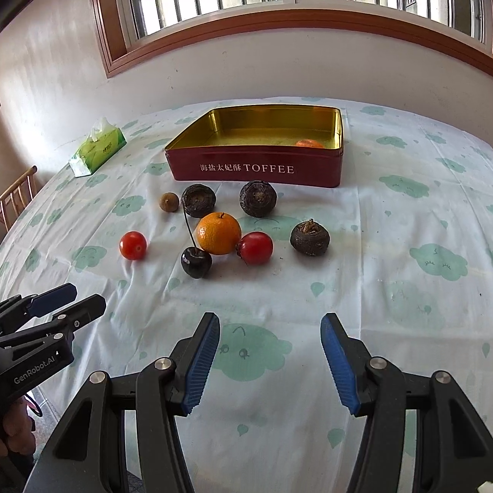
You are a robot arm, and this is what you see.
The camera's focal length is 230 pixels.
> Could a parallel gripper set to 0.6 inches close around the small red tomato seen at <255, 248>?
no
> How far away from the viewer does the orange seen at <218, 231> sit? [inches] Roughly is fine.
Measured from the camera, the orange seen at <218, 231> is 8 inches away.
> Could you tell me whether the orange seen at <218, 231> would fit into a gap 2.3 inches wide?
yes
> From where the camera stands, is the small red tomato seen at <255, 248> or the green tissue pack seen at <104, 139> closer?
When the small red tomato seen at <255, 248> and the green tissue pack seen at <104, 139> are compared by distance to the camera, the closer is the small red tomato.
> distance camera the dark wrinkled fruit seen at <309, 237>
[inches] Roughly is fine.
The distance from the camera to the dark wrinkled fruit seen at <309, 237> is 8 inches.
